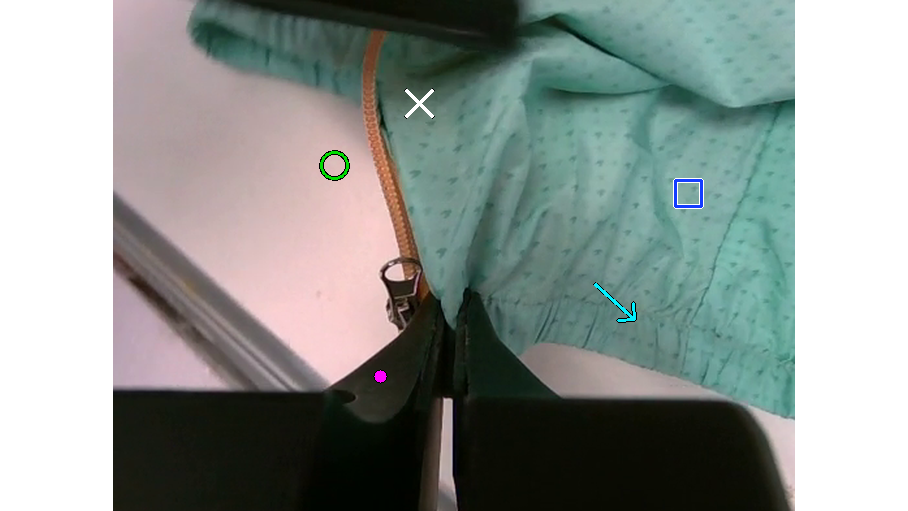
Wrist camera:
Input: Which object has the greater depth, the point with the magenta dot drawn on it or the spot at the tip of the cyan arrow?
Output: The spot at the tip of the cyan arrow
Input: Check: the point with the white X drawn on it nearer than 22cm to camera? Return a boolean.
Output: True
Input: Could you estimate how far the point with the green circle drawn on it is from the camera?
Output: 25.3cm
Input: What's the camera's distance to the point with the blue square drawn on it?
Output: 19.3cm
